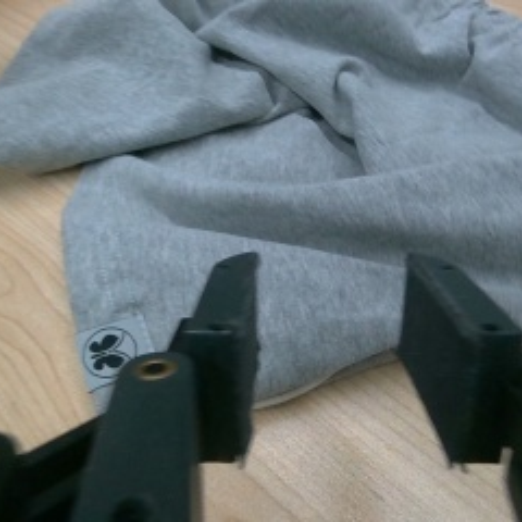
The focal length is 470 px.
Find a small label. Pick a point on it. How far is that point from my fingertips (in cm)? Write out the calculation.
Where the fingertips would meet: pixel (327, 288), depth ≈ 11.2 cm
Small label: pixel (114, 342), depth ≈ 16.3 cm
Forward = object depth - fingertip depth = 16.3 - 11.2 = 5.1 cm
Right of the fingertips ≈ -7.0 cm
Down from the fingertips ≈ 2.2 cm
Total distance = sqrt(forward^2 + right^2 + down^2) = sqrt(5.1^2 + (-7.0)^2 + 2.2^2) = 8.9 cm
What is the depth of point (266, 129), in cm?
23.0
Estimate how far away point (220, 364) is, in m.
0.071
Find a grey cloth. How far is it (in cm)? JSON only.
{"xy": [333, 135], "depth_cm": 22.7}
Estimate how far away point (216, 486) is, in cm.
14.0
